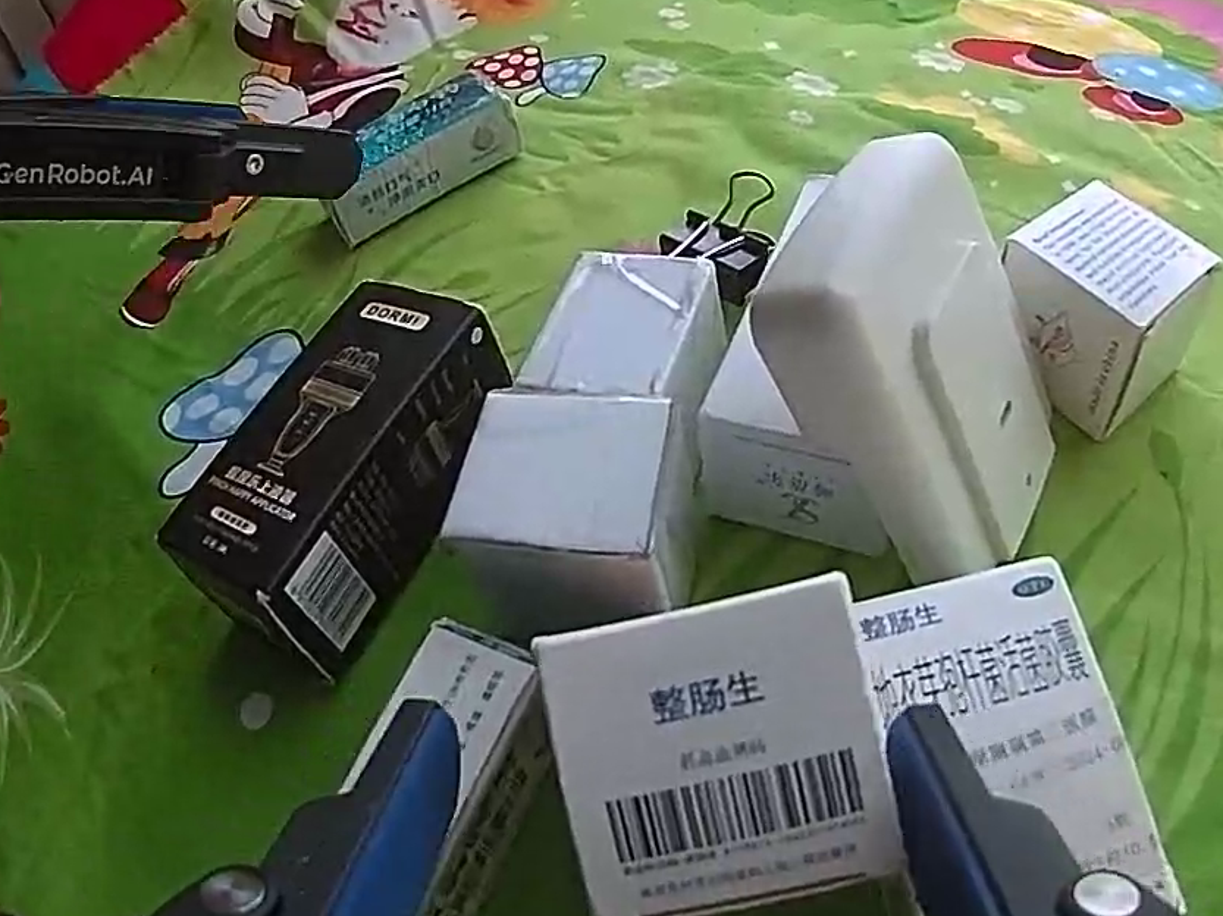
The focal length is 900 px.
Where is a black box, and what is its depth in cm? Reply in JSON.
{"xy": [353, 464], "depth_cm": 17.5}
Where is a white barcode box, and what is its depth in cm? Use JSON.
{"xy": [712, 743], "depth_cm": 10.4}
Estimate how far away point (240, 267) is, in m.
0.29
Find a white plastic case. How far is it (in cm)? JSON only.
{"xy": [903, 332], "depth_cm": 15.1}
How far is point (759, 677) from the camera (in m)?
0.11
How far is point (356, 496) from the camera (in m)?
0.18
